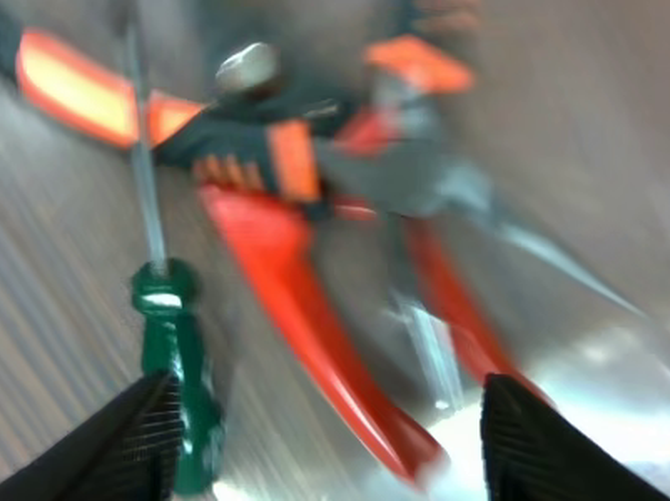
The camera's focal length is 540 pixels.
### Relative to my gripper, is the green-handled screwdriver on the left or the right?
left

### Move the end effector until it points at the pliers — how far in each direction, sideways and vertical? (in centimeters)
1.4 left; 3.3 up

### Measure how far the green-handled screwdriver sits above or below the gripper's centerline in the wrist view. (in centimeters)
4.1 down

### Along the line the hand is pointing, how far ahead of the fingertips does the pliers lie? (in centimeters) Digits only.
3.1

